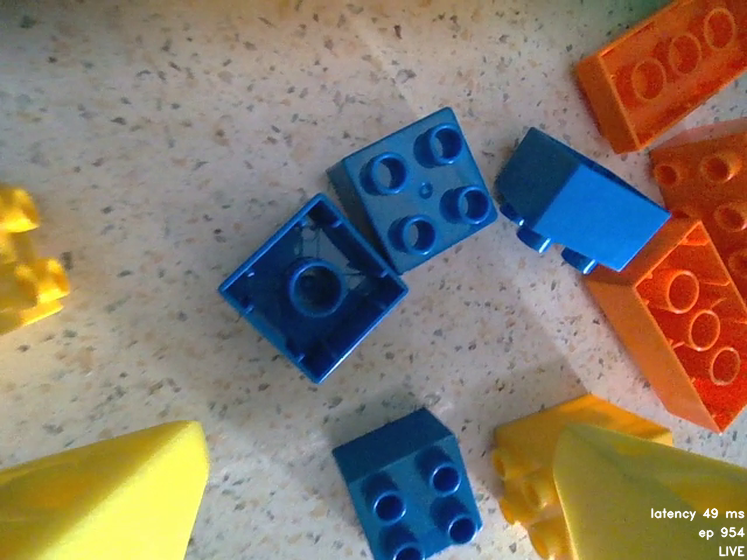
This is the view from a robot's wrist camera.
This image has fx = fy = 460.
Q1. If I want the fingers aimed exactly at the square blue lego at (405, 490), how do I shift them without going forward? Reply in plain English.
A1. 0.7 cm to the right and 2.9 cm down, then it's aligned.

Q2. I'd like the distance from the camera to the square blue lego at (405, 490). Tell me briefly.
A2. Around 11.7 cm.

